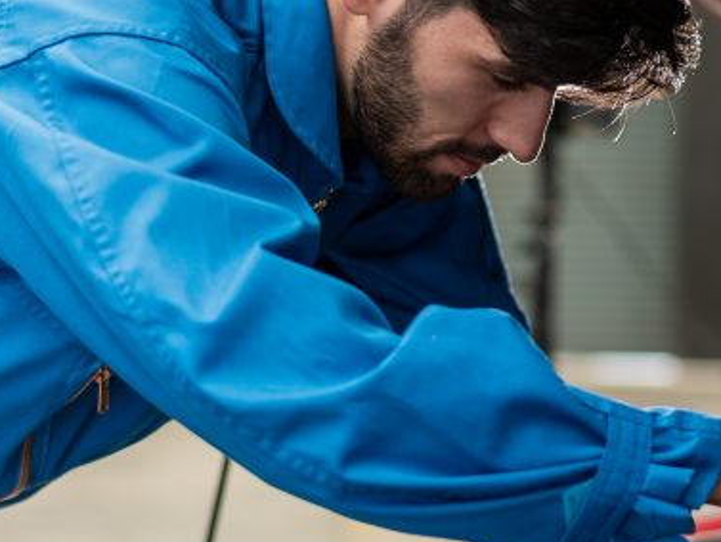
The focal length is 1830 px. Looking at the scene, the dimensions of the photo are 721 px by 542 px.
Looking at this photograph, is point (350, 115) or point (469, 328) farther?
point (350, 115)

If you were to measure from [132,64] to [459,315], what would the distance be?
28 cm

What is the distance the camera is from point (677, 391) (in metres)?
7.63

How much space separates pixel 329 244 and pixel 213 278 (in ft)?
1.89

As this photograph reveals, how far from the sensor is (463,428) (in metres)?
1.11

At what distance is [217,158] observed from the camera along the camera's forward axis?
1.17 m

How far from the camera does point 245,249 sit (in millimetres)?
1123

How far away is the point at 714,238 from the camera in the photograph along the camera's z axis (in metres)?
7.96

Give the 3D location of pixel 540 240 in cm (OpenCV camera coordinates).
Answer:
(39, -7, 394)

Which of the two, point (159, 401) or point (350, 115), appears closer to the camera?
point (159, 401)

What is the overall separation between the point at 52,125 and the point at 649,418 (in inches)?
16.5

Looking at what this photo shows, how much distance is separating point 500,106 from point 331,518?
4.43m

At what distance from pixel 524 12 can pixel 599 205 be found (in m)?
6.89

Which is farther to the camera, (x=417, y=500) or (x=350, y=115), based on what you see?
(x=350, y=115)

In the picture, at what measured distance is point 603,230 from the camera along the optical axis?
8147 mm

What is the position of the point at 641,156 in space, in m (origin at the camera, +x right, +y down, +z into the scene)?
(1.25, -0.51, 8.07)

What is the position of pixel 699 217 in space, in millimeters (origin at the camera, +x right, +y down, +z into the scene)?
(1492, -236, 7975)

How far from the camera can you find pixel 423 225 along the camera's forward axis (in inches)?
67.2

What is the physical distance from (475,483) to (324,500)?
0.09 metres

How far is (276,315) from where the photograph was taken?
111 centimetres

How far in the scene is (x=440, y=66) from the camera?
1.32 m
